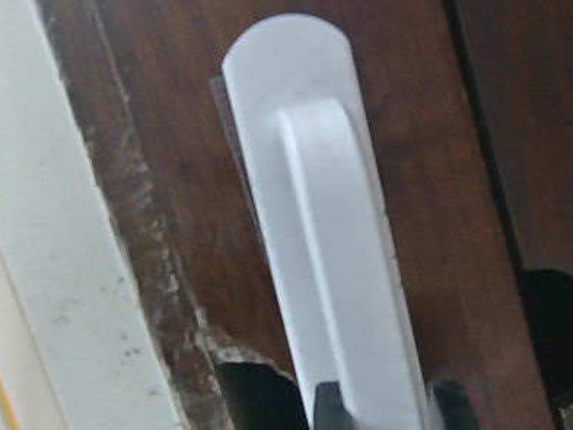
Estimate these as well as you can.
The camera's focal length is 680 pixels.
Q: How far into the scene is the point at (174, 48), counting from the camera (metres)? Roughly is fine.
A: The camera is 0.16 metres from the point at (174, 48).
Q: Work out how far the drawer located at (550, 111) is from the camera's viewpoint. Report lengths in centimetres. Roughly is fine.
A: About 17 centimetres from the camera.
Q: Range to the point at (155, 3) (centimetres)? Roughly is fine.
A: Maybe 16 centimetres.
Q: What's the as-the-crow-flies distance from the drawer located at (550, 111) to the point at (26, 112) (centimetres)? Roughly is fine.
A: Best guess: 13 centimetres.
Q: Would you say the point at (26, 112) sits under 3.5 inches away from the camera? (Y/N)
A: N
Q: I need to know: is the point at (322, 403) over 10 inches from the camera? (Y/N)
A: N
